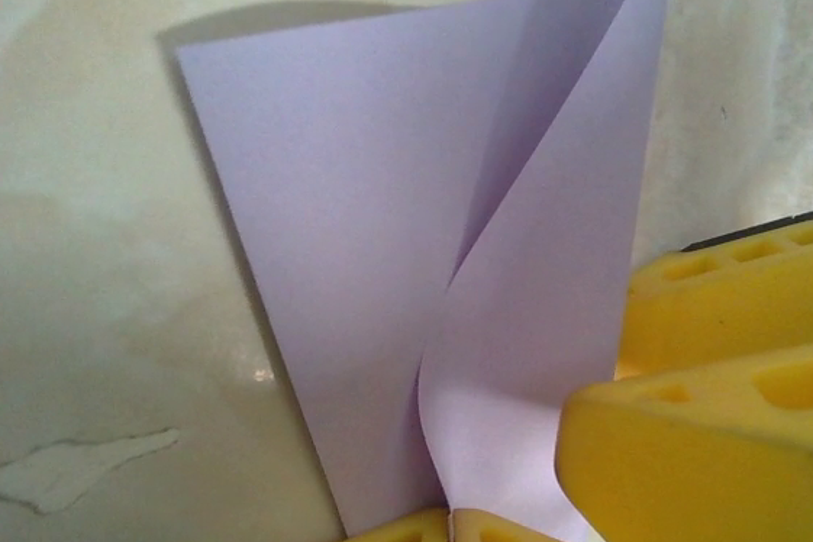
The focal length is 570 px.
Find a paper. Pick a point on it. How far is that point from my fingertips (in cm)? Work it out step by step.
Where the fingertips would meet: at (450, 536), depth: about 9.4 cm
Paper: at (370, 141), depth: about 7.0 cm
Ahead = object depth - fingertip depth = 7.0 - 9.4 = -2.4 cm
Right of the fingertips: about -1.0 cm
Down from the fingertips: about -5.7 cm
Total distance = sqrt(ahead^2 + right^2 + down^2) = sqrt((-2.4)^2 + (-1.0)^2 + (-5.7)^2) = 6.3 cm
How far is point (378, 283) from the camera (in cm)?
7.5
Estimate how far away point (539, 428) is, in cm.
9.9
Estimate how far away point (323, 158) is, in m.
0.067
